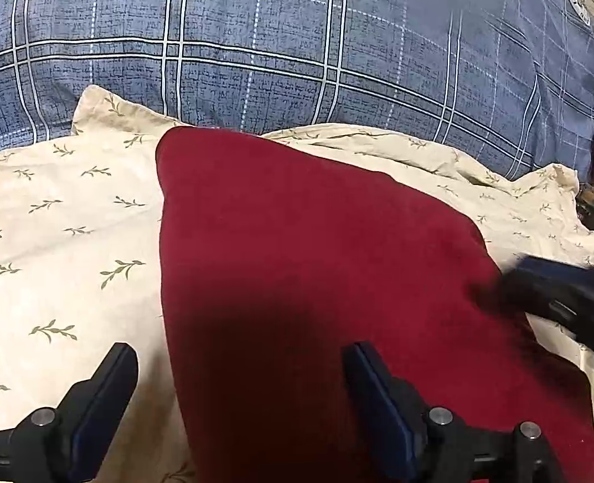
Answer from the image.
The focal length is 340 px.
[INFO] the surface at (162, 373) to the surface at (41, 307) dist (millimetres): 76
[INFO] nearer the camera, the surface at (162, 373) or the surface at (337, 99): surface at (162, 373)
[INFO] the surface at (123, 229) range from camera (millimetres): 191
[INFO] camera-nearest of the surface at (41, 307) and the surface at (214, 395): surface at (214, 395)
